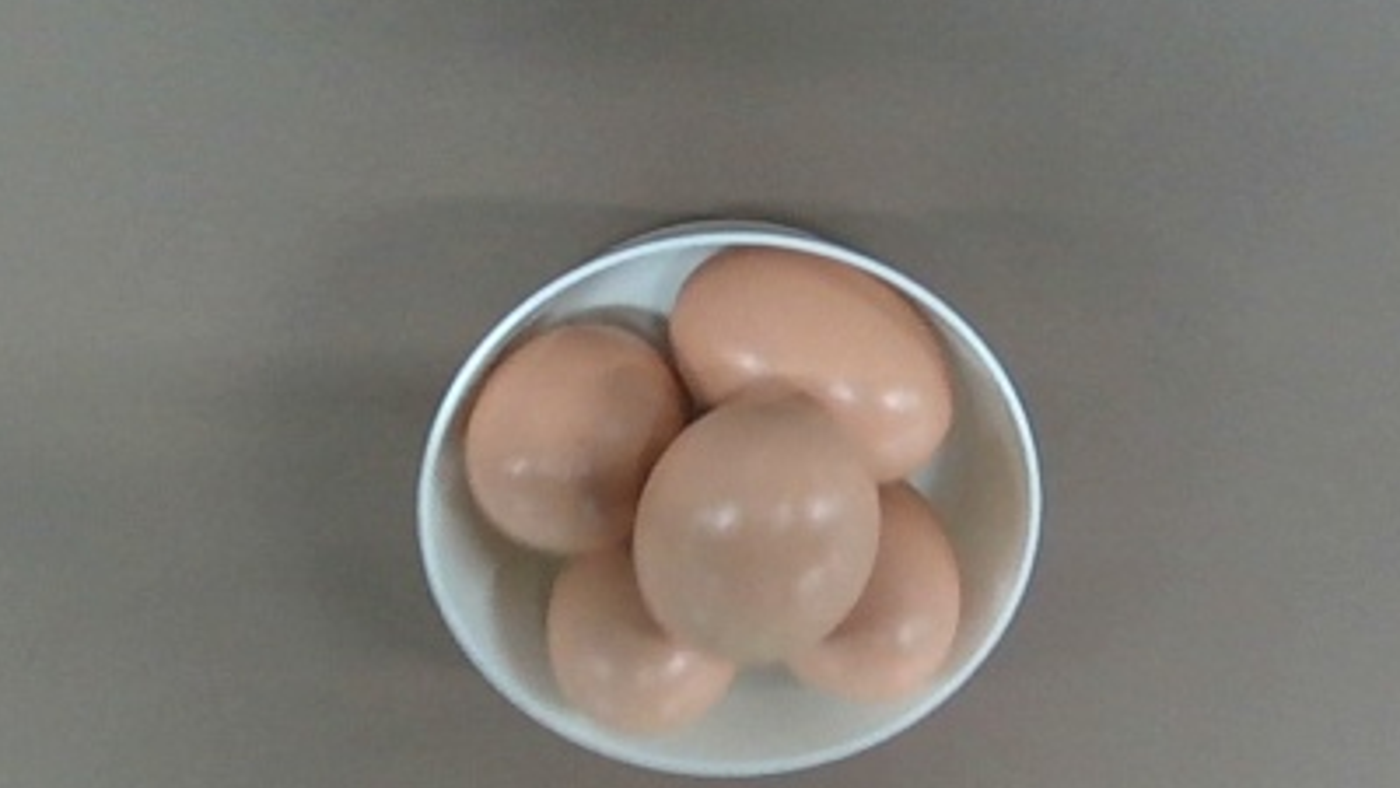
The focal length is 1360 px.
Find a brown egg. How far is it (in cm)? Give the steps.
Pixel: (820, 327)
Edges: (680, 292), (949, 410)
Apparent size = sqrt((949 - 680)**2 + (410 - 292)**2) = 294 px
True size ~ 5.6 cm
Distance from the camera = focal length * true size / apparent size = 1360 * 5.6 / 294 = 25.9 cm
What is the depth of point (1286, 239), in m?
0.28
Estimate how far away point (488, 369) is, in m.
0.26
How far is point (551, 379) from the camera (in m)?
0.25
